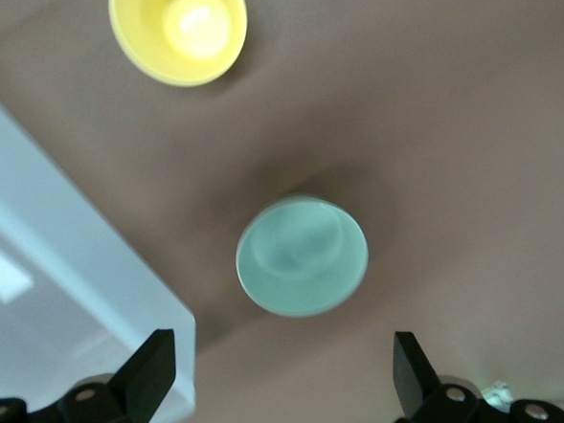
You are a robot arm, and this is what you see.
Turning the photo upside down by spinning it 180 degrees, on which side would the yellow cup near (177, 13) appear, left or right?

right

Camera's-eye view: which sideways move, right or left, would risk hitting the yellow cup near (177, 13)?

left

